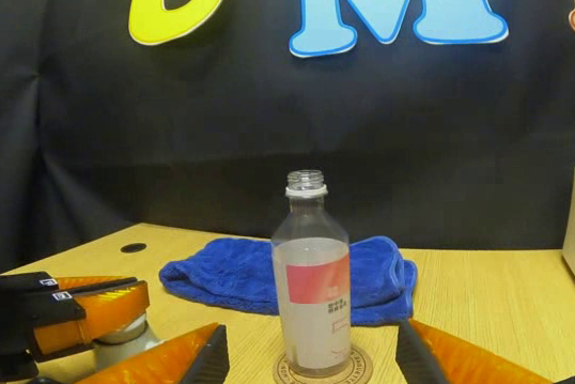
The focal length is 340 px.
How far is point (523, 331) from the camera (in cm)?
28.7
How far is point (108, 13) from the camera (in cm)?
67.6
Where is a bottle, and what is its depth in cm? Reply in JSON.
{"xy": [309, 237], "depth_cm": 24.5}
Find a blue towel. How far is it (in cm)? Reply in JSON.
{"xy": [223, 275], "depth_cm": 46.1}
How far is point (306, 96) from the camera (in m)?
0.597
